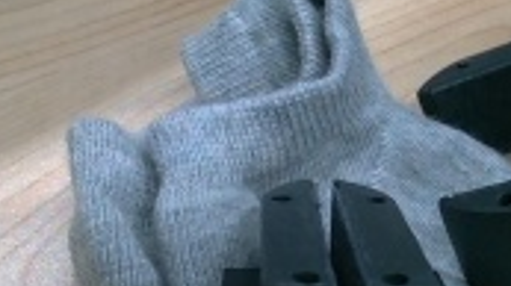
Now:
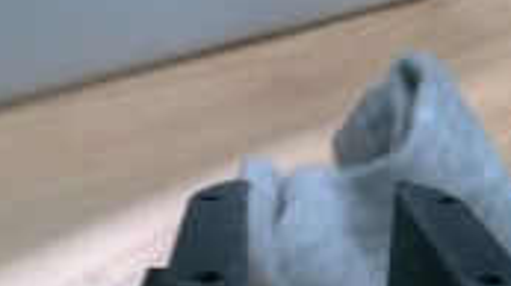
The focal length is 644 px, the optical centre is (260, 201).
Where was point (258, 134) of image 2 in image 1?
[164, 49]
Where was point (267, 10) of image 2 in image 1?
out of view
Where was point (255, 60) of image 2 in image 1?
out of view
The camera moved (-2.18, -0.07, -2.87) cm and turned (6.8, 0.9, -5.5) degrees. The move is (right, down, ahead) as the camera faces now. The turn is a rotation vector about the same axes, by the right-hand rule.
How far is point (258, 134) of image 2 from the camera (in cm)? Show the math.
Match in image 1: (164, 49)
Lens distortion: small
Without the rotation = (164, 49) rotated by (-6.8, -0.9, 5.5) degrees = (167, 119)
Shift in x = 167 - 258 = -91 px
Pixels from centre = 167 - 260 = -93 px
Depth = (focal length × move right - pixels from centre × move ahead) / shift = (644 × (-2.18) - (-93) × (-2.87)) / (-91) = (-1403.92 - 266.91) / (-91) = -1670.83 / (-91) = 18.4 cm
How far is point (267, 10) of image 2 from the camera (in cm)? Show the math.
Match in image 1: out of view, so can't triangulate
Estimated depth ≈ 19.9 cm
